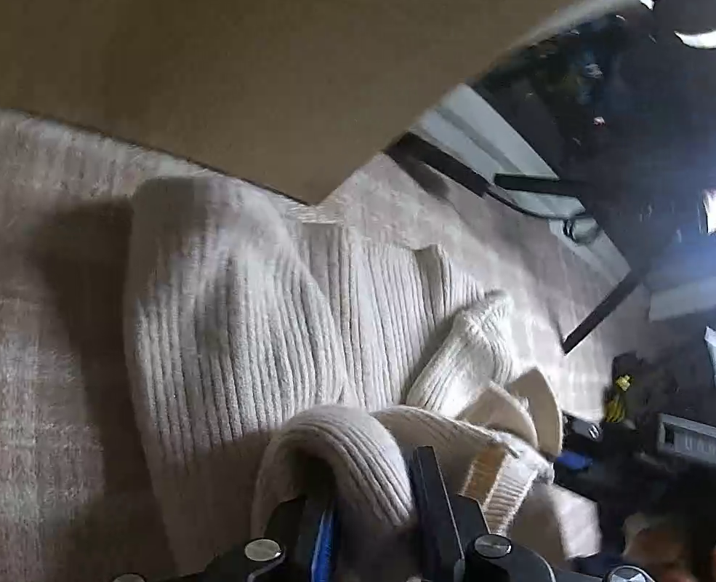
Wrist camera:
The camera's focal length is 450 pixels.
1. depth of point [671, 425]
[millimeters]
178 mm
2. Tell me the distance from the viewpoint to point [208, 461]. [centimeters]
11.6 cm
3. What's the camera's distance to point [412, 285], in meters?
0.218 m
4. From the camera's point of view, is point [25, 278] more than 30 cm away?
no
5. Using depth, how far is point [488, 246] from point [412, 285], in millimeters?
143 mm
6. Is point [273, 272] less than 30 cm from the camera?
yes
